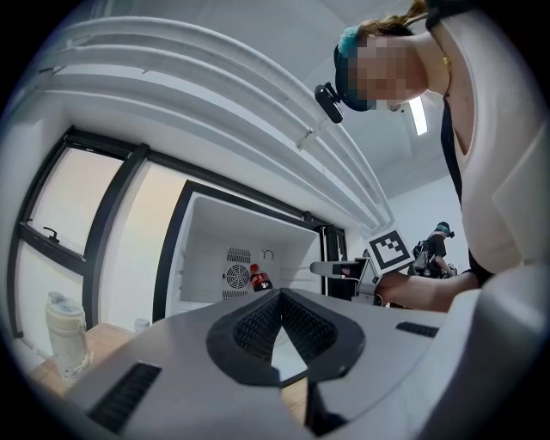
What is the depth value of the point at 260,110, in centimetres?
69.2 centimetres

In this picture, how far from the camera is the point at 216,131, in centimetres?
77.2 centimetres

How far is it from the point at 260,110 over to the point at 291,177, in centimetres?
59.2 centimetres

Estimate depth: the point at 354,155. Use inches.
37.8 inches

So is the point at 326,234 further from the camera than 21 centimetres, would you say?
yes

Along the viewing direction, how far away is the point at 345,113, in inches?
60.7 inches

